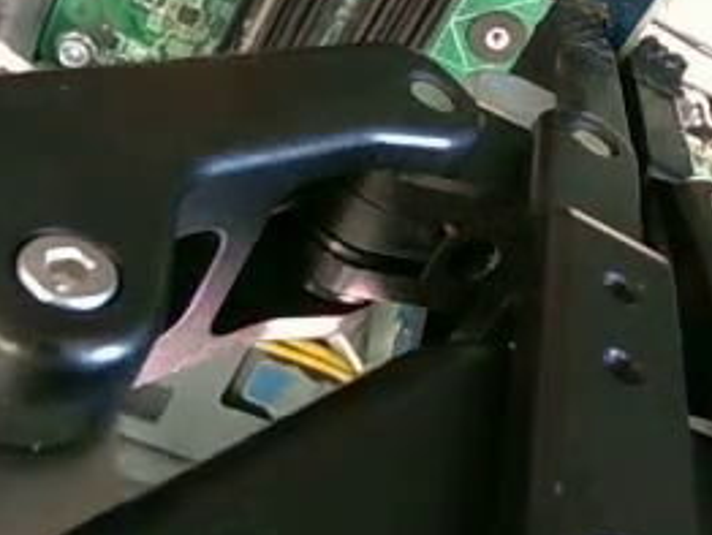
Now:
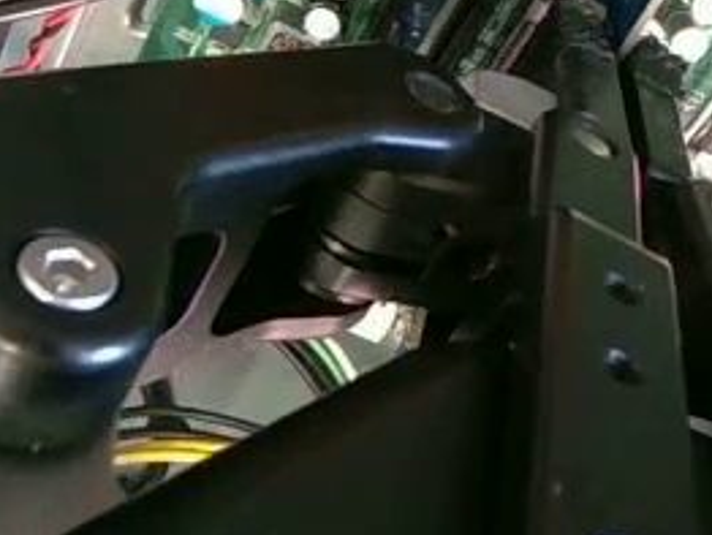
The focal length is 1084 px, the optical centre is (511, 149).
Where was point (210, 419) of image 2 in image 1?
hidden
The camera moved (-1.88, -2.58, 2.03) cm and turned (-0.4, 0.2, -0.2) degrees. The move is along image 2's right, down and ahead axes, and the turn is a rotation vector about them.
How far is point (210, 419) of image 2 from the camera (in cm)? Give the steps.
In image 1: hidden, so can't triangulate
Estimated depth ≈ 20.7 cm
